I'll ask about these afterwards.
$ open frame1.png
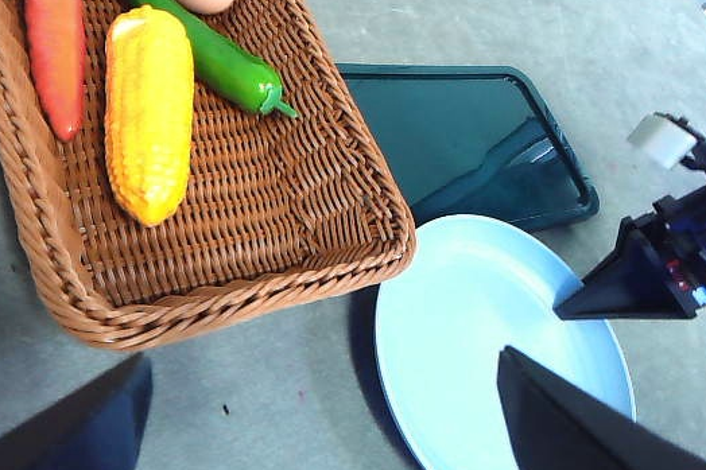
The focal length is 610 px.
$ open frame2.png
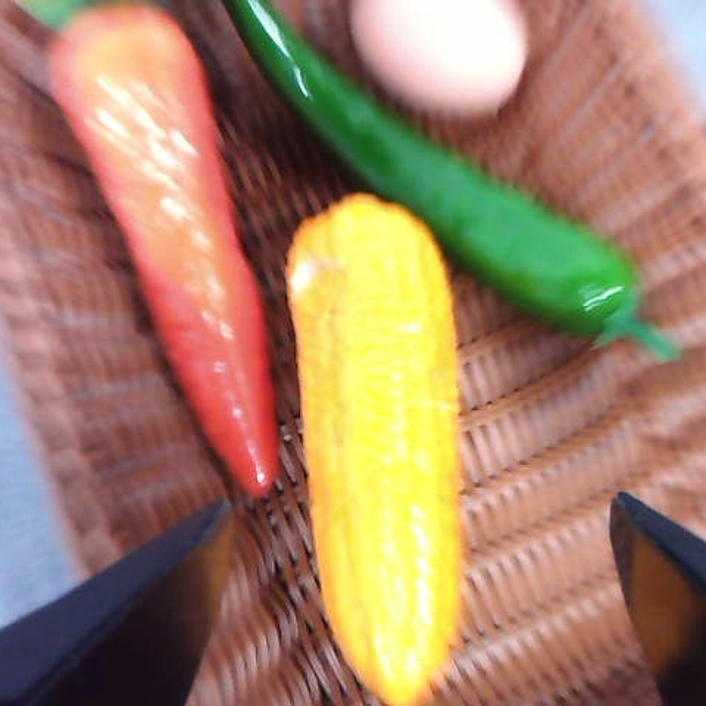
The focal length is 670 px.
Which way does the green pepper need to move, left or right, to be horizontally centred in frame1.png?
right
